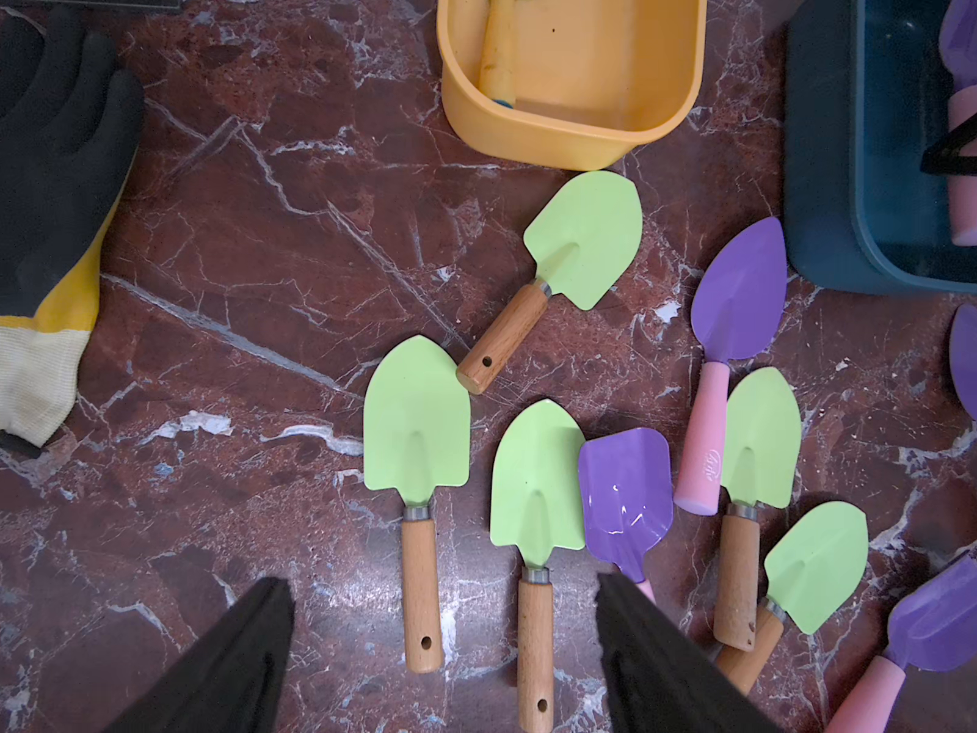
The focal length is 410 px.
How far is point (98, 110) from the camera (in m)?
0.239
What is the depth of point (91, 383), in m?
0.257
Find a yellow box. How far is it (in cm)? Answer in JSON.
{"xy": [608, 69], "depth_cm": 30.9}
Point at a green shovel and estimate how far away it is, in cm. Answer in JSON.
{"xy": [416, 413], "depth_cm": 28.0}
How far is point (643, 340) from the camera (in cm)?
31.0
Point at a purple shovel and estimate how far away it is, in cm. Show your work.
Location: (738, 303)
Edge pixels: (674, 497), (768, 218)
Size in pixels = sqrt((768 - 674)^2 + (497 - 218)^2) = 294 px
True size ≈ 20.9 cm
Depth = focal length * true size / size in pixels = 410 * 20.9 / 294 = 29.1 cm
